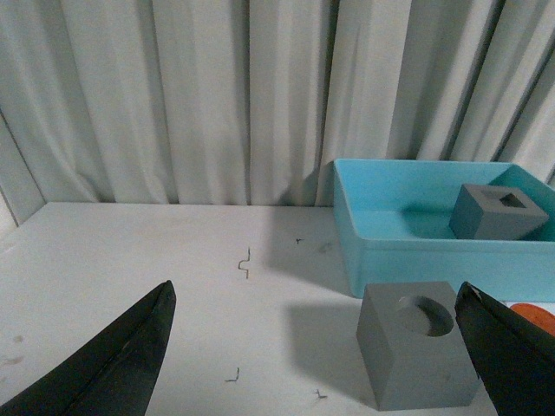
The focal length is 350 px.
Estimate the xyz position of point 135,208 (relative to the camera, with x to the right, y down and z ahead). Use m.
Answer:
(-0.258, -0.009, 0.630)

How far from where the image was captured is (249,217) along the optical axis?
615 mm

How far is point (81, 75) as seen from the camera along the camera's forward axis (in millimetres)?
502

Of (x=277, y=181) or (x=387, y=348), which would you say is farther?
(x=277, y=181)

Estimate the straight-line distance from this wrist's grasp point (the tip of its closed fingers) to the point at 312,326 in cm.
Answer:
33.7

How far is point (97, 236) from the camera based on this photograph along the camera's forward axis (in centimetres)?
55.7

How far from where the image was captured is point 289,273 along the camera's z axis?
0.495 m

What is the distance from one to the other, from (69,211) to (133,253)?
7.64 inches

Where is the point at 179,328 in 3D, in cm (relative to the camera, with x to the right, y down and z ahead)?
(-11.7, 13.7, 41.2)

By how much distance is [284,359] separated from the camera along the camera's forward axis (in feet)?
1.240

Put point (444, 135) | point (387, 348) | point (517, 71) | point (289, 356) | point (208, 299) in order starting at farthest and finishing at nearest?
point (444, 135) → point (517, 71) → point (208, 299) → point (289, 356) → point (387, 348)

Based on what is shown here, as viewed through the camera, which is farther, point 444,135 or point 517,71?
point 444,135

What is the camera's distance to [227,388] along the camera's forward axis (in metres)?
0.348

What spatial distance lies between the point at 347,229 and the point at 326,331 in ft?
0.441

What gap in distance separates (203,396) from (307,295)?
0.179m

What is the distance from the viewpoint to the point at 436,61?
524mm

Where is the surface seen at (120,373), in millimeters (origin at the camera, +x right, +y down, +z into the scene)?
(-33, 34, 72)

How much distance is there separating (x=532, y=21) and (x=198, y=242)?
1.882 feet

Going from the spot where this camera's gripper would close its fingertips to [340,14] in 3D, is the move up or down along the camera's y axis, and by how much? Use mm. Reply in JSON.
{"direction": "up", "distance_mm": 294}

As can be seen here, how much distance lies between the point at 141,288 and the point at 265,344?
0.190 m

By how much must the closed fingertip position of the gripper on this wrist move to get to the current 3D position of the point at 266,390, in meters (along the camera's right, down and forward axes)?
(-0.019, 0.157, 0.245)

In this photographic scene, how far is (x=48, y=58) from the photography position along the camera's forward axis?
500 mm

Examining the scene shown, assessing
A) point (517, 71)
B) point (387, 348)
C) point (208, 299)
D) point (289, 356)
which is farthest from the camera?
point (517, 71)

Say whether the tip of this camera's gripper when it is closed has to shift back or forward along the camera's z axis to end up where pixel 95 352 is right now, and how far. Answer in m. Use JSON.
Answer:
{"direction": "back", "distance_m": 0.031}

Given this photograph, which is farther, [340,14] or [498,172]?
[498,172]

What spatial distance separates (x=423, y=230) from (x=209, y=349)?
1.325 feet

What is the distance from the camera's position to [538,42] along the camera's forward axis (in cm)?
48.6
